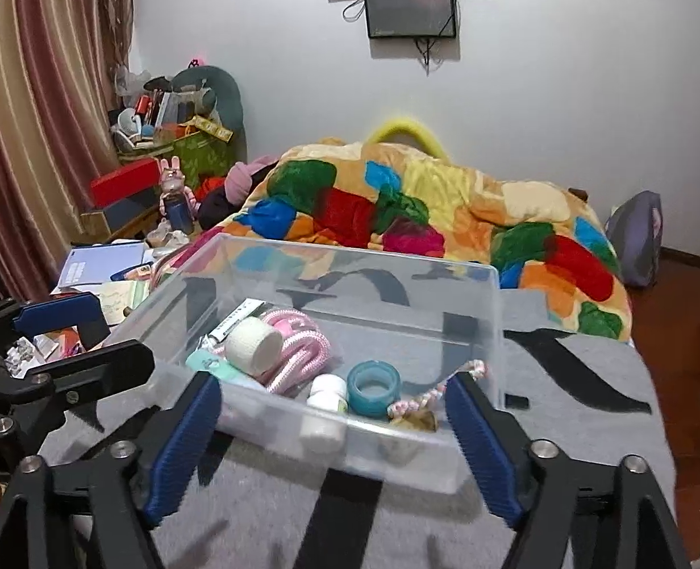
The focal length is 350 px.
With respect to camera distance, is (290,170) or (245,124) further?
(245,124)

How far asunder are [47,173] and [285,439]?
5.839 feet

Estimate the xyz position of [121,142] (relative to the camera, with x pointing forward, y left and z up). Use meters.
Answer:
(1.525, 1.253, 0.797)

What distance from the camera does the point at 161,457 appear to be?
67 millimetres

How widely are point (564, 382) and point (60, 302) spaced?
0.369m

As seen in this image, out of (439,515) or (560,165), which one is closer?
(439,515)

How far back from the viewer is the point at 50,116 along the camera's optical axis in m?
1.076

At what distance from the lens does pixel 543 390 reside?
0.797 ft

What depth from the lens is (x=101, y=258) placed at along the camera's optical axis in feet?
2.591

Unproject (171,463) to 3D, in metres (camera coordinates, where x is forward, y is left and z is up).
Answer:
(0.068, 0.042, -0.043)

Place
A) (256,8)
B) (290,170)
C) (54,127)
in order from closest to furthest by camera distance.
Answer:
(290,170) → (54,127) → (256,8)

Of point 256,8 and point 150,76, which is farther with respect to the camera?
point 150,76

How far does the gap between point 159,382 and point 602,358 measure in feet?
1.216

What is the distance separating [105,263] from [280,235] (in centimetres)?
52.0

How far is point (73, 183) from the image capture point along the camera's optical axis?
50.82 inches

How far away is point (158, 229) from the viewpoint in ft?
3.452

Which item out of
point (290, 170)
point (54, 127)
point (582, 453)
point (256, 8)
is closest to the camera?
point (582, 453)

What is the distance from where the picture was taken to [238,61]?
1.532 meters

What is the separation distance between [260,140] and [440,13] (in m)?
1.168

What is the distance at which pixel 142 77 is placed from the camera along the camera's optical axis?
5.052 feet

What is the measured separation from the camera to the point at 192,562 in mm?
145

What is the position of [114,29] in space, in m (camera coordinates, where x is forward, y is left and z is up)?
(1.267, 1.326, 1.493)

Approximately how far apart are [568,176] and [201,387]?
1.843m
